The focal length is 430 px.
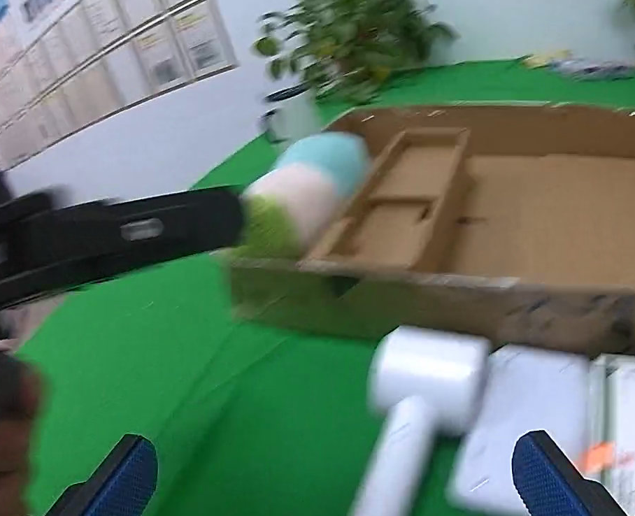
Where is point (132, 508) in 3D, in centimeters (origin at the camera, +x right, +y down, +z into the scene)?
(-4.6, 5.9, 8.4)

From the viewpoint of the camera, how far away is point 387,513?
0.169 meters

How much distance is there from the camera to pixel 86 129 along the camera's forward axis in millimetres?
2080

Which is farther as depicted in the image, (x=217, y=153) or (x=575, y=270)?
(x=217, y=153)

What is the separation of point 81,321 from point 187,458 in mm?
305

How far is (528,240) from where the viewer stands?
1.179ft

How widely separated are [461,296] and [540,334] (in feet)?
0.187

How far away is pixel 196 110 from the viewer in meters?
1.720

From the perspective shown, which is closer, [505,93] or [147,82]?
[505,93]

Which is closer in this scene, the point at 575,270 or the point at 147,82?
the point at 575,270

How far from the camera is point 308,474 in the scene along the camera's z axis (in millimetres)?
238

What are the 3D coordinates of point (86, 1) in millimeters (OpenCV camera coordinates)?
(-1105, -1271, 1591)

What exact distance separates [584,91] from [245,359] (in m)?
0.851

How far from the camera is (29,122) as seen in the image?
2.330 metres

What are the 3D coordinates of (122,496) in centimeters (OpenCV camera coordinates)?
(-4.6, 5.3, 8.1)

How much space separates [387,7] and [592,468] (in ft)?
3.815

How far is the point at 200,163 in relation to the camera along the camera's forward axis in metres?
1.890

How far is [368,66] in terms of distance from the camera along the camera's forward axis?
101.0 cm

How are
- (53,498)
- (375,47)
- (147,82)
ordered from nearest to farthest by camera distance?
(53,498) < (375,47) < (147,82)

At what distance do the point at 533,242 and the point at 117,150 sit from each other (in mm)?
2204

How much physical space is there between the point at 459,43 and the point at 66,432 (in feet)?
4.347

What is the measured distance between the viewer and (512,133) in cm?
49.5

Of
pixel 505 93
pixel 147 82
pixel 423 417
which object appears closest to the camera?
pixel 423 417
